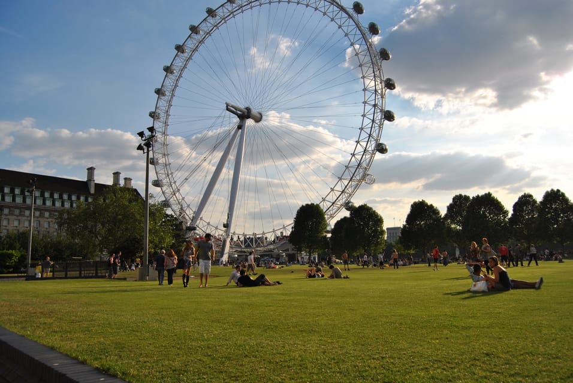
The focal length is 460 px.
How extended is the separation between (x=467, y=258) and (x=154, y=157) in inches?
1735

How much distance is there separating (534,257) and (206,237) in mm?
31708

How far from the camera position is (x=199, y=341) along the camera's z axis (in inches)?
258

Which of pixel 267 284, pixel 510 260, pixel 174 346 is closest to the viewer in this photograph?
pixel 174 346

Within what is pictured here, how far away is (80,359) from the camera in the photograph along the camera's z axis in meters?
5.54

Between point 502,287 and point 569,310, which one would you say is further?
point 502,287

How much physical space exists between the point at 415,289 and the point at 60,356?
39.5 ft

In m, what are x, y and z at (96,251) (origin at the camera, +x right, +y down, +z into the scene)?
(-25.94, 8.24, 62.34)

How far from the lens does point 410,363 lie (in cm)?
507

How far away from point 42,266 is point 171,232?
1364 inches

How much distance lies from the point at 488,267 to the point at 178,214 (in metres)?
54.6

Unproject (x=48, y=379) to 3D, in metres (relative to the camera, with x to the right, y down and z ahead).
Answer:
(-2.67, 2.11, 5.11)

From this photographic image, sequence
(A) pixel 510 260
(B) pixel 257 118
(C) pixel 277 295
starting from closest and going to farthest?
(C) pixel 277 295 < (A) pixel 510 260 < (B) pixel 257 118

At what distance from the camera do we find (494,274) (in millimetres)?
13766

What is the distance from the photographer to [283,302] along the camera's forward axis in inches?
458

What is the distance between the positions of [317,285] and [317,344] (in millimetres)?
13272

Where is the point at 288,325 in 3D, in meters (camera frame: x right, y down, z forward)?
(0.04, 2.30, 7.82)

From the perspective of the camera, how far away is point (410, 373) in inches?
185

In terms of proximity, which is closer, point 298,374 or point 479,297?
point 298,374

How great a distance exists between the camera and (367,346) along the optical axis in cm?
596

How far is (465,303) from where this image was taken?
33.8 feet

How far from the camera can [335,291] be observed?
15.2 meters

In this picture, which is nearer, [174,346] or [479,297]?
[174,346]
